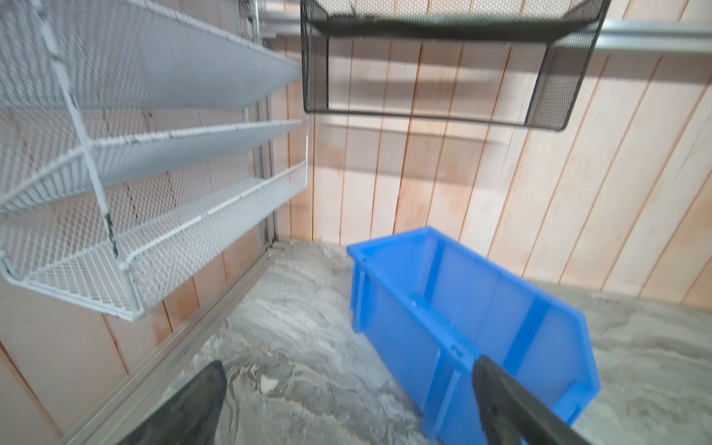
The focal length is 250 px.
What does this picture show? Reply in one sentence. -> An open, empty blue plastic bin sits on a grey marbled surface, with a white mesh rack on the left and a black mesh basket mounted above, in front of wood-plank walls.
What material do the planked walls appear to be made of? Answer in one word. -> Wood
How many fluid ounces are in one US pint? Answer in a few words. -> 16 fluid ounces
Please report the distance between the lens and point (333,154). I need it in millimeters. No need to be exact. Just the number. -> 516
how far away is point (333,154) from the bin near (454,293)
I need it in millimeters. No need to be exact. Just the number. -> 334
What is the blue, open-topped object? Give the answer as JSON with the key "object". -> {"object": "plastic bin"}
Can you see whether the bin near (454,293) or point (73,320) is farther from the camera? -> bin near (454,293)
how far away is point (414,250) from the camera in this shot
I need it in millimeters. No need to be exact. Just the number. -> 382
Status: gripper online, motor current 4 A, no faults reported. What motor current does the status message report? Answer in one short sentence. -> The reported motor current is 4 A.
